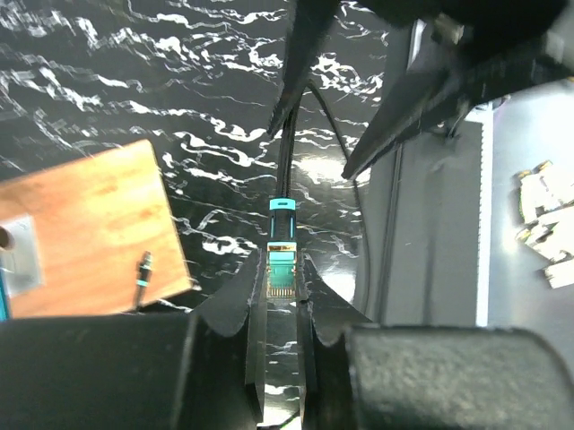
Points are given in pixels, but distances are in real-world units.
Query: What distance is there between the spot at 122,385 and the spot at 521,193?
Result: 57.9 cm
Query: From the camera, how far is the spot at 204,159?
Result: 50.4 cm
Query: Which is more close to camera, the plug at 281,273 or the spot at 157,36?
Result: The plug at 281,273
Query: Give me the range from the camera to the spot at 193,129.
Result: 51.7 cm
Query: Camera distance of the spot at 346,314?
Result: 8.4 cm
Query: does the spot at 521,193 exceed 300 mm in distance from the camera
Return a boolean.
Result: True
